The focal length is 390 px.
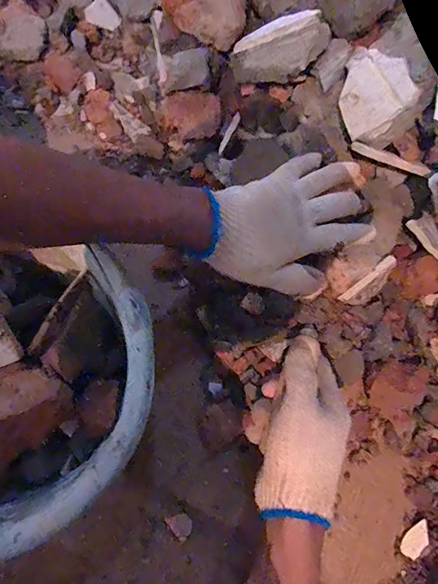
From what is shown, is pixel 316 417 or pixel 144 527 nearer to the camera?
pixel 316 417

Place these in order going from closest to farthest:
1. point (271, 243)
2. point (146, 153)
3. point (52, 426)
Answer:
point (52, 426)
point (271, 243)
point (146, 153)

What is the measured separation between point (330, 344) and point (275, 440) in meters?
0.145

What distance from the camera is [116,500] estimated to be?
445 mm

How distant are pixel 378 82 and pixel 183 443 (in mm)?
424

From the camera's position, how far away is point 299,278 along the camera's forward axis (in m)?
0.391

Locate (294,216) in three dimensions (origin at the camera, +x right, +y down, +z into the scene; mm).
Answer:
(73, -73, 377)

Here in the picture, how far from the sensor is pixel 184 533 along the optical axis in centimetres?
42.8

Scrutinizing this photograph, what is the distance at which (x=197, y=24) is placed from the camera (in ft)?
1.352

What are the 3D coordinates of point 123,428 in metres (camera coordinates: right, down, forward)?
(-0.073, 0.104, 0.299)

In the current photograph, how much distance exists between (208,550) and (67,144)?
1.723 ft

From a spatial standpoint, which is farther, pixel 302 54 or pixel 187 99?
pixel 187 99

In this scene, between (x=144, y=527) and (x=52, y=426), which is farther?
(x=144, y=527)

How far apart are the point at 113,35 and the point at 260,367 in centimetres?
47.5

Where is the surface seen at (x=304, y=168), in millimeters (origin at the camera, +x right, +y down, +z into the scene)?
(89, -128, 407)

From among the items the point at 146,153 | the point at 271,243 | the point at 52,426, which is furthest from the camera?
the point at 146,153

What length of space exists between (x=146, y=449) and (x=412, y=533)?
0.302 m

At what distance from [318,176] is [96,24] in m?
0.372

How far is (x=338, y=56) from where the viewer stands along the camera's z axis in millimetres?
411

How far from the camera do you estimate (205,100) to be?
1.436 feet

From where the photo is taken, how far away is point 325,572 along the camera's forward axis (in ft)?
1.377

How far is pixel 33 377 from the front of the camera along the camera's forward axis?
316 millimetres

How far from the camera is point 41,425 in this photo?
0.313 m
